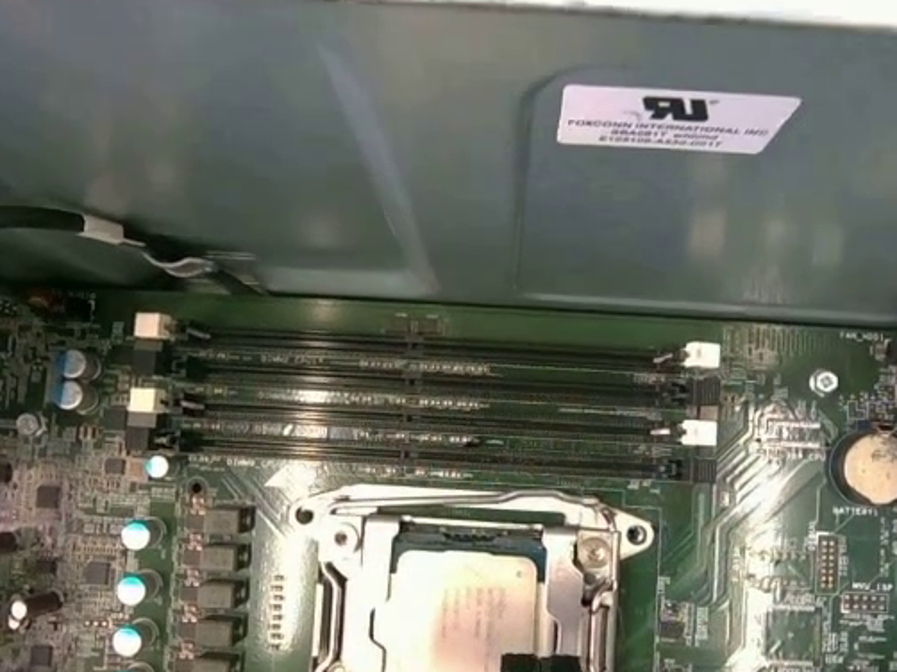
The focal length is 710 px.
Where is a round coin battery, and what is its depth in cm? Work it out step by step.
Pixel: (872, 462)
Edge pixels: (871, 426), (871, 504)
Apparent span = 504 - 426 = 78 px
True span ≈ 2.2 cm
Distance from the camera = focal length * true span / apparent span = 710 * 2.2 / 78 = 20.0 cm
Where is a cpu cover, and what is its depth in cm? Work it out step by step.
Pixel: (461, 508)
Edge pixels: (311, 615), (615, 626)
Apparent span = sqrt((615 - 311)^2 + (626 - 615)^2) = 304 px
True span ≈ 8.3 cm
Distance from the camera = focal length * true span / apparent span = 710 * 8.3 / 304 = 19.4 cm
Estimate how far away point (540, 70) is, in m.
0.086
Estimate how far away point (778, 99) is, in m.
0.089
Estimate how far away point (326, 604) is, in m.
0.195
